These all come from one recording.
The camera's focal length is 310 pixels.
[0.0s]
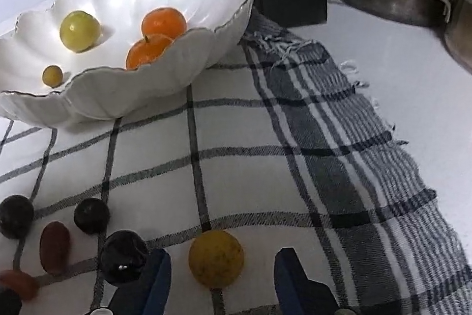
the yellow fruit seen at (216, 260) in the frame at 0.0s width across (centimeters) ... 2.7
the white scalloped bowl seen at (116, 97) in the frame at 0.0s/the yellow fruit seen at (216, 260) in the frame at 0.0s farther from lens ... white scalloped bowl
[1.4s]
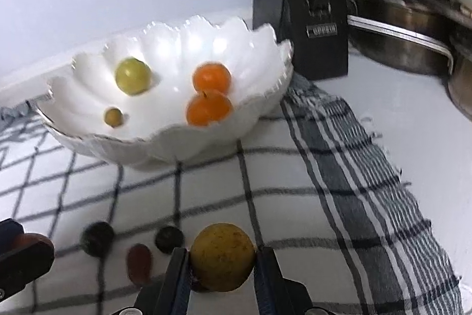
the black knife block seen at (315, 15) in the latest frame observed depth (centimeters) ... 32.9
